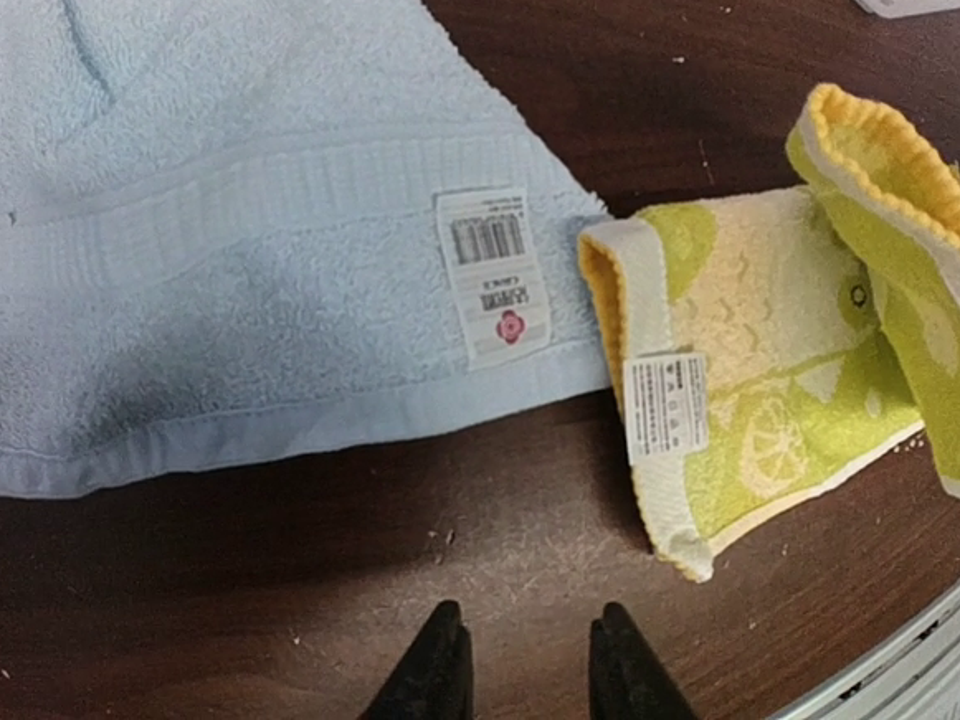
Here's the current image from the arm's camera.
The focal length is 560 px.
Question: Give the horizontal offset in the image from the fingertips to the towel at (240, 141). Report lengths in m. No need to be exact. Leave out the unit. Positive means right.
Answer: -0.07

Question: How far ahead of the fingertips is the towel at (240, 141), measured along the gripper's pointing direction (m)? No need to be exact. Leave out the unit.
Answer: 0.05

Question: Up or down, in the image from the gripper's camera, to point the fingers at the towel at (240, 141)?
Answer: up

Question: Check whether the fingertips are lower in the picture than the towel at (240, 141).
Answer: yes

